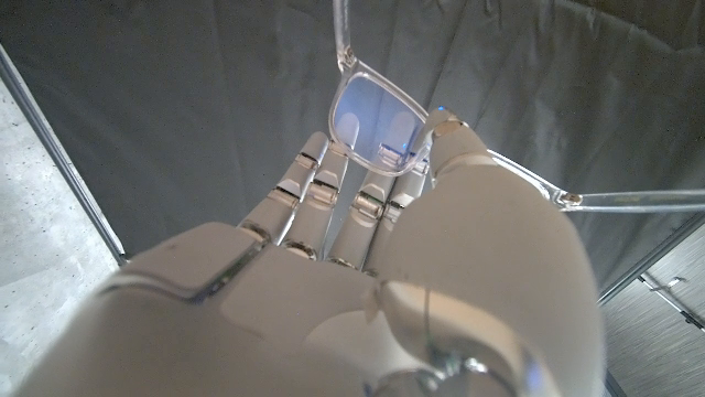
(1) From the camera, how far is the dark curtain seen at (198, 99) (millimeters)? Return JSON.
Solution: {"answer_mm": 473}
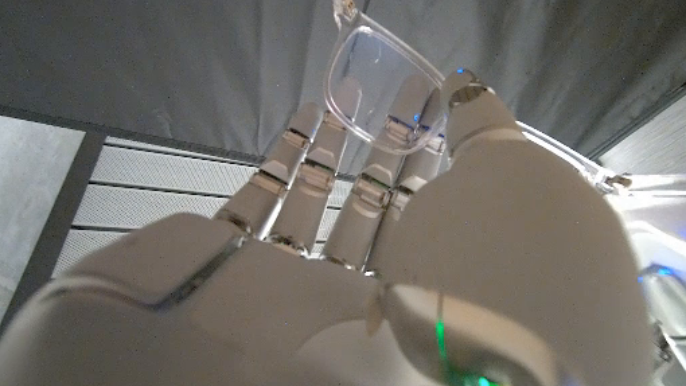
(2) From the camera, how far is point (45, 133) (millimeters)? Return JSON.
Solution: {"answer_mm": 1155}
